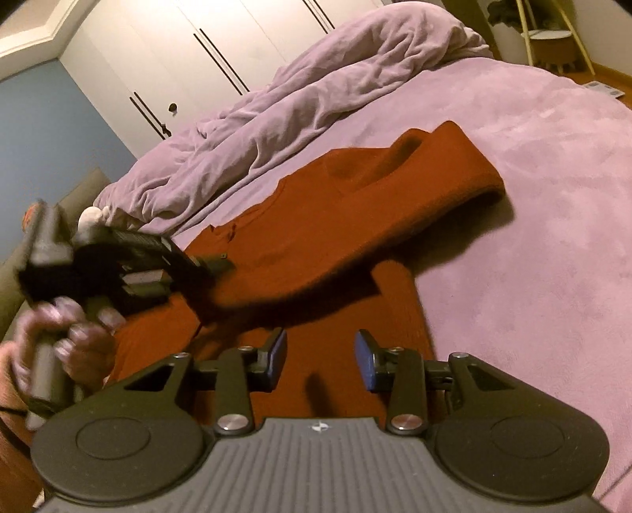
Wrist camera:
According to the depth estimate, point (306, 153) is 22.3 inches from the camera.
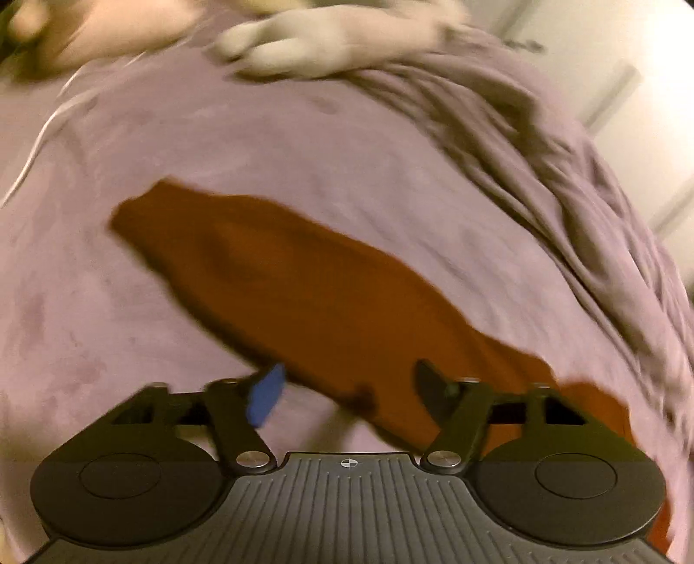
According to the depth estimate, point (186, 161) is 9.5 inches from the camera.
